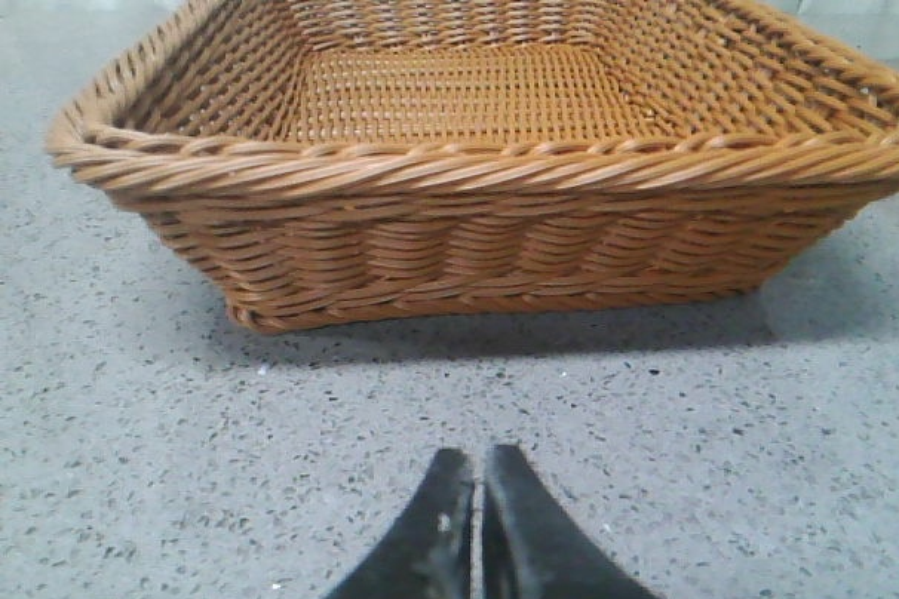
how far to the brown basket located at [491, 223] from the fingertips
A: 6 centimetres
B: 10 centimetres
B
